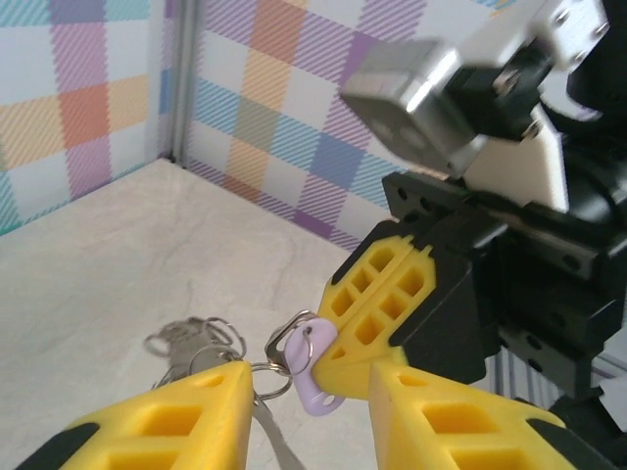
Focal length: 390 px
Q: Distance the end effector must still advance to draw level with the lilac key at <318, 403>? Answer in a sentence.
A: In the pointing direction, the distance still to close between the jaws and the lilac key at <318, 403> is 4.0 centimeters.
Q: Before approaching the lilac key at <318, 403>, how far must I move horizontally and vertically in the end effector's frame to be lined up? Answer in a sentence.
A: Aligning the claw with the lilac key at <318, 403> in the gripper's frame takes 0.4 centimeters to the right and 5.5 centimeters down.
